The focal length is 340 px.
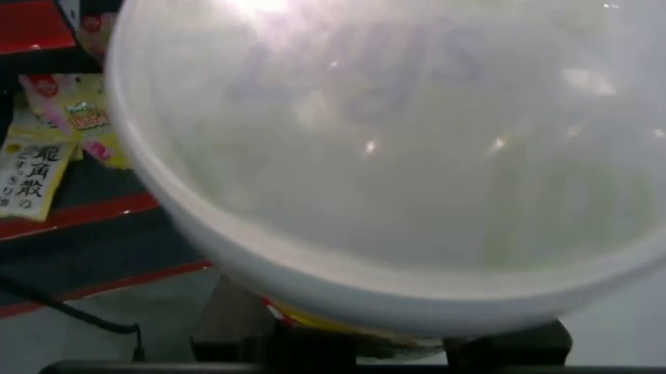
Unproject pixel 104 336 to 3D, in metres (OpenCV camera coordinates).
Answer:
(-0.669, 0.437, 1.007)

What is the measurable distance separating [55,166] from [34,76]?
0.613ft

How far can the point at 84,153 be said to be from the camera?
0.704 meters

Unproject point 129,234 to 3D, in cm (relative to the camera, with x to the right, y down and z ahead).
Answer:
(-60.6, 13.9, 102.6)

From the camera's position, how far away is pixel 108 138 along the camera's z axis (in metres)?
0.620

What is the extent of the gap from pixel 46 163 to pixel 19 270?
531 mm

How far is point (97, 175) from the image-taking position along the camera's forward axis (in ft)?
2.246

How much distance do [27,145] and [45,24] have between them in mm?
487

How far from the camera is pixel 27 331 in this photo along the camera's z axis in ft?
3.253

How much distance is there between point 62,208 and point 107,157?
0.428 feet

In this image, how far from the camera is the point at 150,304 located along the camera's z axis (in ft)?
3.485

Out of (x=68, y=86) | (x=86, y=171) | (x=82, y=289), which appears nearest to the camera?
(x=68, y=86)

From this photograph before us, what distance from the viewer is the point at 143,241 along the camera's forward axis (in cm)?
102.3

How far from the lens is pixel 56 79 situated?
1.792 feet

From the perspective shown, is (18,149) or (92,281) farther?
(92,281)

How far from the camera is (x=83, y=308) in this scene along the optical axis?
3.384 feet

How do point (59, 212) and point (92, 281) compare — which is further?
point (92, 281)
